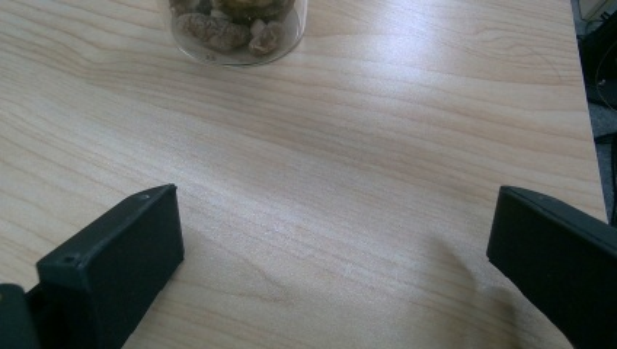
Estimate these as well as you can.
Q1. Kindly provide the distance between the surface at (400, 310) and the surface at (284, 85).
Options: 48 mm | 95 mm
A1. 95 mm

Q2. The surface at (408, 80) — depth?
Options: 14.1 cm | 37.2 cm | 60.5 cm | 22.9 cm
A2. 14.1 cm

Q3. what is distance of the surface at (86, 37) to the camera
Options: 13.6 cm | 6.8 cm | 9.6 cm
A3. 13.6 cm

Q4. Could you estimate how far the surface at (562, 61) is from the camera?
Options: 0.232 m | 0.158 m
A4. 0.158 m

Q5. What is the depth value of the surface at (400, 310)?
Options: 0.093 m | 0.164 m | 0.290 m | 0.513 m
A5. 0.093 m

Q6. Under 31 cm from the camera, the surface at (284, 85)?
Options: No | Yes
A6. Yes

